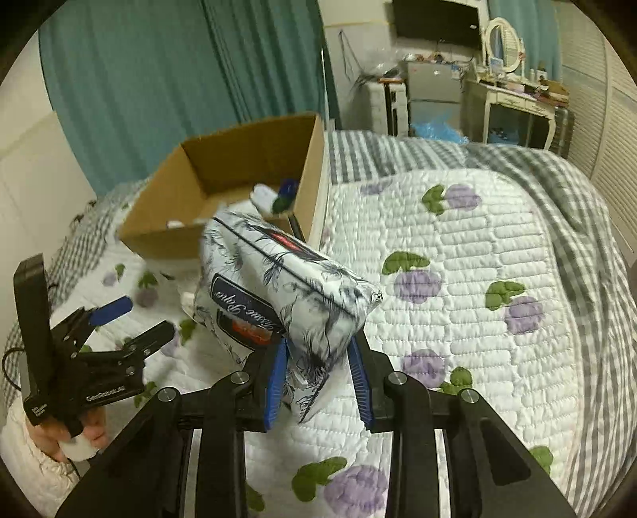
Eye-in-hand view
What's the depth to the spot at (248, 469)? 5.9 inches
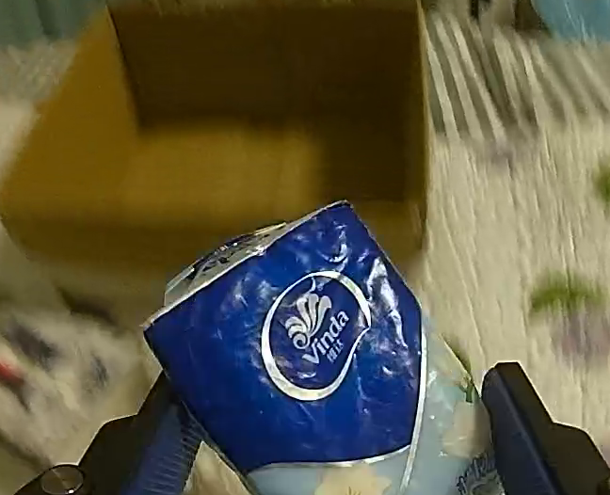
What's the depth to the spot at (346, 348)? 4.0 inches
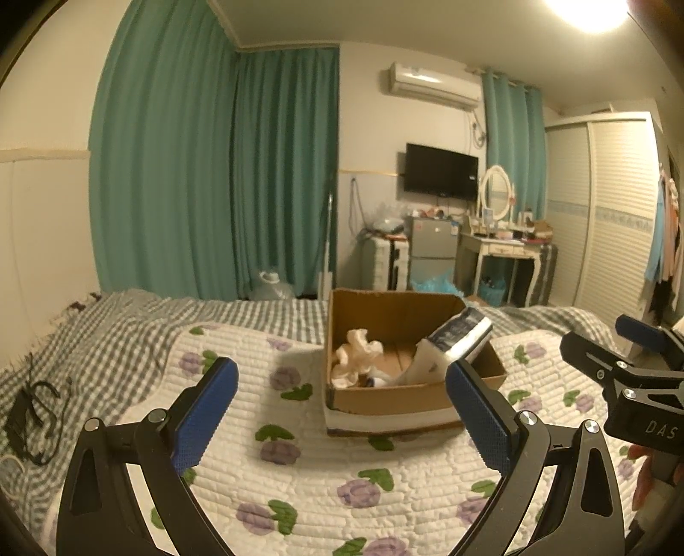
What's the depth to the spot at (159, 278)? 42.0 inches
